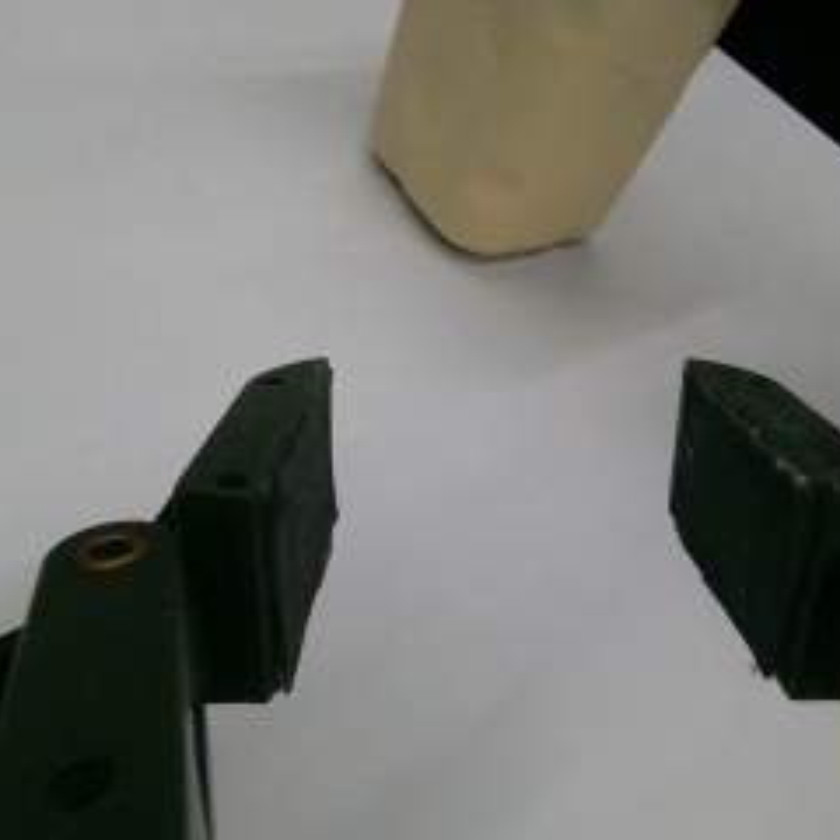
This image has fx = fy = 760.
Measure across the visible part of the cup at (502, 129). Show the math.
Actual size ≈ 10.5 cm
Opposite edges: (372, 129), (663, 129)
Size in the image = 663 - 372 = 291 px
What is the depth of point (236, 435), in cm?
8.7
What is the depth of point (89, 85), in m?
0.27
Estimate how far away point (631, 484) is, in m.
0.24
